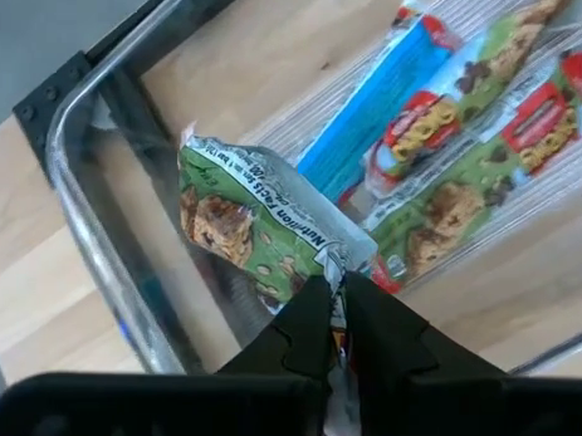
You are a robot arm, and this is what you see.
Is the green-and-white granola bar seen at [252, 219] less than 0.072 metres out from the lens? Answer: No
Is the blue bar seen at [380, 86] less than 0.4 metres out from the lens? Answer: Yes
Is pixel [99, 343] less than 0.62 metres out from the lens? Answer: Yes
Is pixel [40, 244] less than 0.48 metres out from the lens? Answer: Yes
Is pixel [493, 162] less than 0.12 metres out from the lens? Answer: No
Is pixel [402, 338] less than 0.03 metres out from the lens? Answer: No
